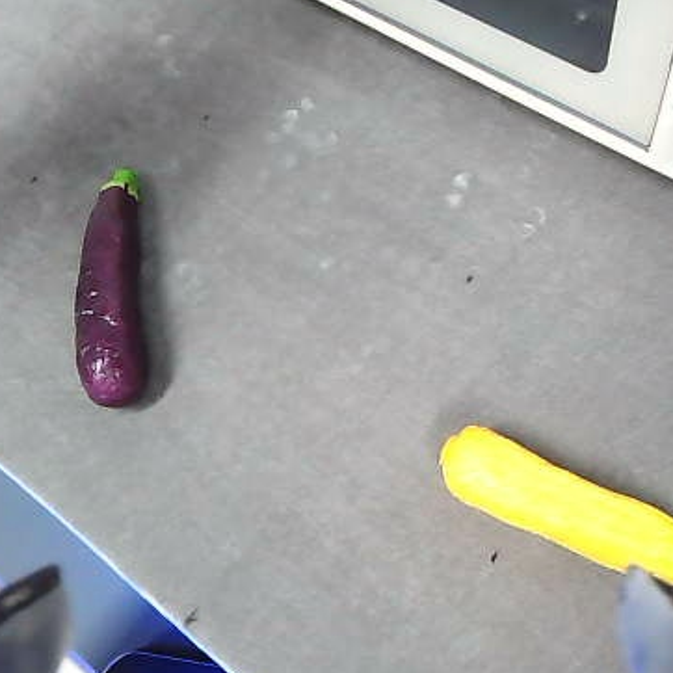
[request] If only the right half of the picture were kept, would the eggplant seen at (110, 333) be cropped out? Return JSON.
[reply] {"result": "yes"}
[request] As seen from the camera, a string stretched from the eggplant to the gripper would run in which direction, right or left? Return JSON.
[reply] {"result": "right"}
